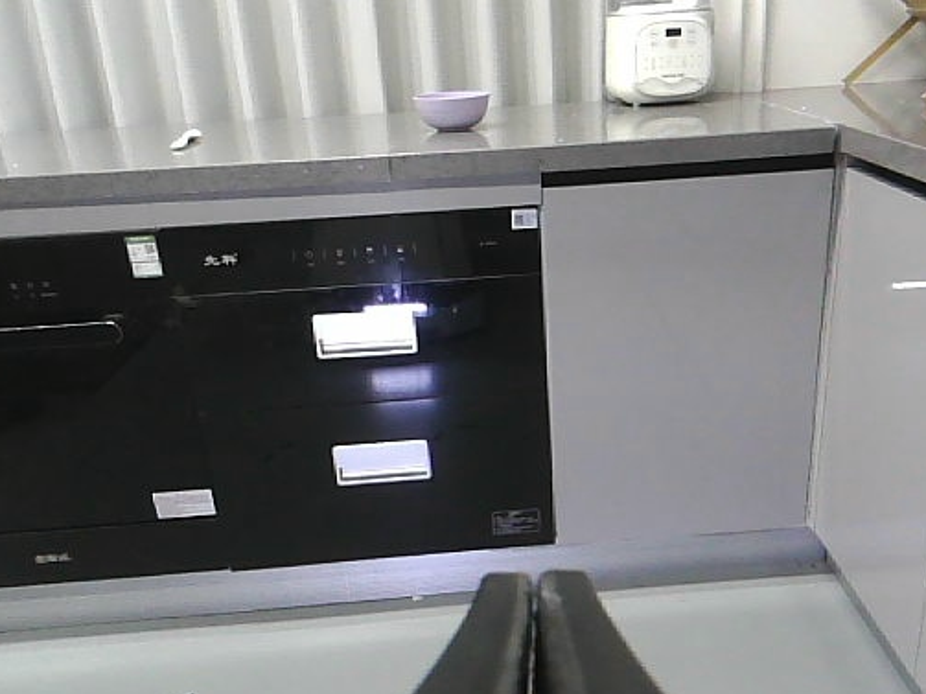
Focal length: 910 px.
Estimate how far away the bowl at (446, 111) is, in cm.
153.9
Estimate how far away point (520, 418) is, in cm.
156.9
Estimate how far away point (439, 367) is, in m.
1.520
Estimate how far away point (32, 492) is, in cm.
155.2
